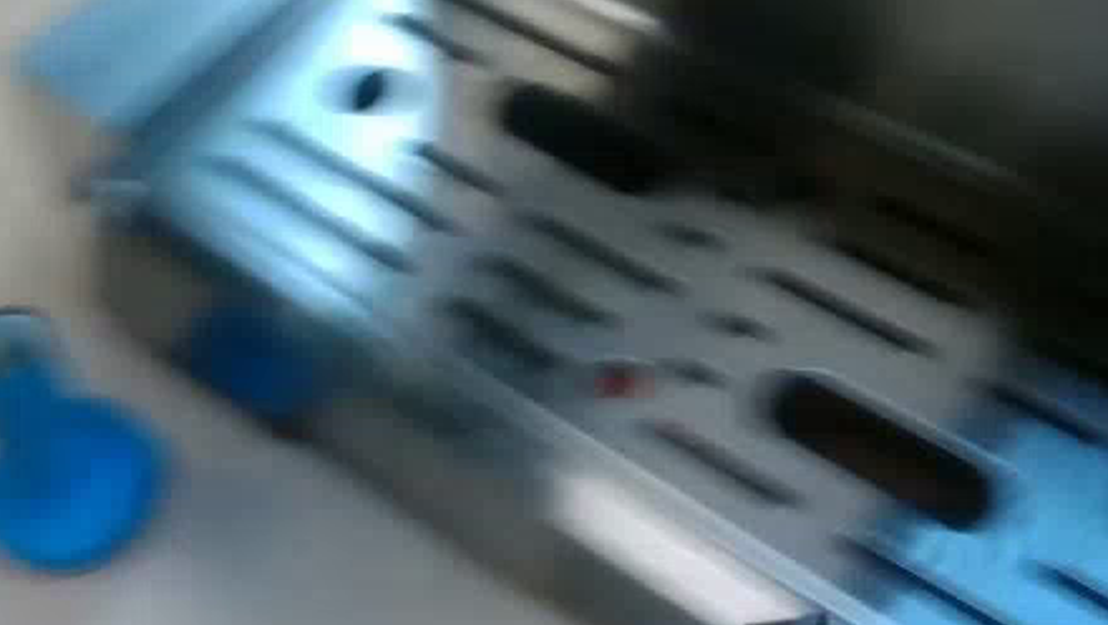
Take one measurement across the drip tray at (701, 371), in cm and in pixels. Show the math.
Physical size ≈ 13.2 cm
Opposite edges: (542, 589), (820, 127)
Apparent size = sqrt((820 - 542)^2 + (589 - 127)^2) = 539 px
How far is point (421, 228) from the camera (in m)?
0.376
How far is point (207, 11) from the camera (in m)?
0.445
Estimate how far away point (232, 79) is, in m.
0.421
